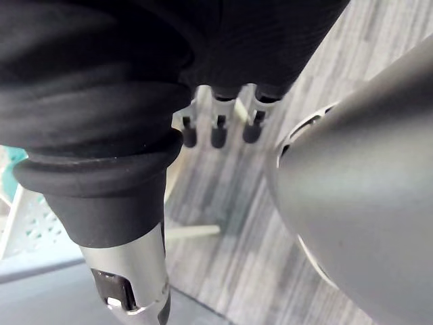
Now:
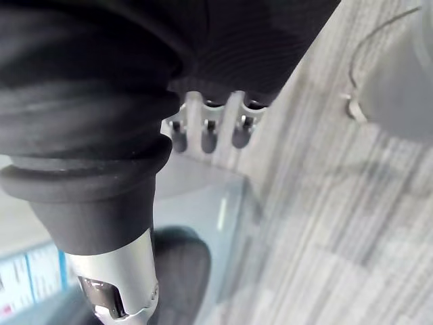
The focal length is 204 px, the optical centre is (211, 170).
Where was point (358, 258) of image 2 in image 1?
out of view
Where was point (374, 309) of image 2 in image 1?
out of view
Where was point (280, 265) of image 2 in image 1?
out of view
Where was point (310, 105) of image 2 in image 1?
[313, 277]
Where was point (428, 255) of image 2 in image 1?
out of view
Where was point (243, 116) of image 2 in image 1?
moved
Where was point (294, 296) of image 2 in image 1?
out of view
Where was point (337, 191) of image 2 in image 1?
out of view
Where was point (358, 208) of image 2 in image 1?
out of view
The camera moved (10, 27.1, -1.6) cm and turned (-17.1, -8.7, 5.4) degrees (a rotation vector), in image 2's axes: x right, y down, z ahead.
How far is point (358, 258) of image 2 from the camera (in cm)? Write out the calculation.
Match in image 1: out of view, so can't triangulate
Depth by eye ≈ 59.5 cm
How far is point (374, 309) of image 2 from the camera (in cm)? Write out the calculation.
Match in image 1: out of view, so can't triangulate
Depth by eye ≈ 59.9 cm
